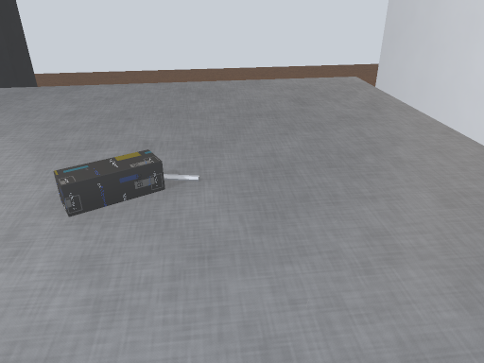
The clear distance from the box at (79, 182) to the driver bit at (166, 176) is 0.4 cm.
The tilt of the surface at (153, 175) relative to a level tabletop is 90°.
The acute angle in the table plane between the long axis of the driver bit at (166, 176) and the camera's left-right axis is 6°.
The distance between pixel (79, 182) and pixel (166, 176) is 10.8 cm.
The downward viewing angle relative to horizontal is 27°.
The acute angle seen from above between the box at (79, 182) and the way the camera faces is 57°.
